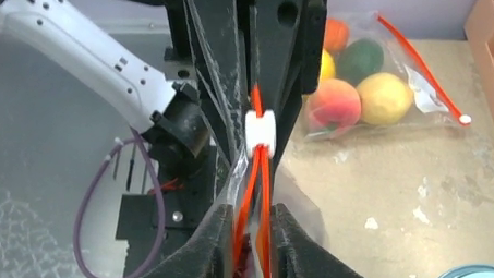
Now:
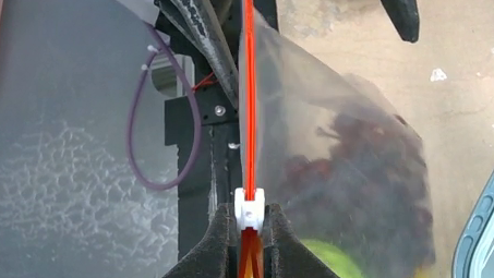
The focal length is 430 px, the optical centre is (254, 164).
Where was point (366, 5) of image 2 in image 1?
[319, 150]
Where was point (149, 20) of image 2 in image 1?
[139, 128]
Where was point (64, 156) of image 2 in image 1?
[0, 229]
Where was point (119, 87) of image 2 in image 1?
[76, 171]
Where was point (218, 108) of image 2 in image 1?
[176, 214]
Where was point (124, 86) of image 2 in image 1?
[82, 171]
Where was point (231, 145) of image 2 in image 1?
hidden
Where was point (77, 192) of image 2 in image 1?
[7, 271]
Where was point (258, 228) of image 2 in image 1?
moved
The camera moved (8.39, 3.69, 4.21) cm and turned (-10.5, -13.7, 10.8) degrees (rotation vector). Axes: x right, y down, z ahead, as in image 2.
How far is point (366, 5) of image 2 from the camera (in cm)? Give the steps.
Same point in image 1: (319, 150)
Lens distortion: small
Corrected for the turn = (319, 150) rotated by (10.5, 13.7, -10.8) degrees = (421, 42)
Shift in x = 421 − 366 = 55 px
Pixels from centre = 421 − 254 = 167 px
Depth = (focal length × move right − pixels from centre × move ahead) ÷ shift = (430 × 8.39 − 167 × 4.21) ÷ 55 = (3607.7 − 703.07) ÷ 55 = 2904.63 ÷ 55 = 52.8 cm
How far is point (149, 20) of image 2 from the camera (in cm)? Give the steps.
Same point in image 1: (139, 128)
Lens distortion: small
Corrected for the turn = (139, 128) rotated by (10.5, 13.7, -10.8) degrees = (230, 62)
Shift in x = 230 − 149 = 81 px
Pixels from centre = 230 − 254 = -24 px
Depth = (focal length × move right − pixels from centre × move ahead) ÷ shift = (430 × 8.39 − (-24) × 4.21) ÷ 81 = (3607.7 − (-101.04)) ÷ 81 = 3708.74 ÷ 81 = 45.8 cm
